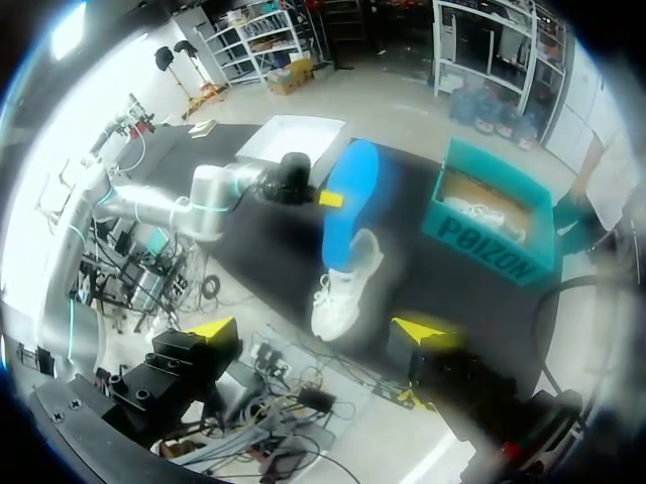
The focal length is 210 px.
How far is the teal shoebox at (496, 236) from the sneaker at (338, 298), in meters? 0.407 m.
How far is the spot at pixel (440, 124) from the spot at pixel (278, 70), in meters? 2.417 m.
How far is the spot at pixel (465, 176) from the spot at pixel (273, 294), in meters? 0.758 m.
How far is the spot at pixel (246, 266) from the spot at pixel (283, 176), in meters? 0.366 m.
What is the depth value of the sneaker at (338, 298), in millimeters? 463 mm.
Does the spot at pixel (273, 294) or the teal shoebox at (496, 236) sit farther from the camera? The spot at pixel (273, 294).
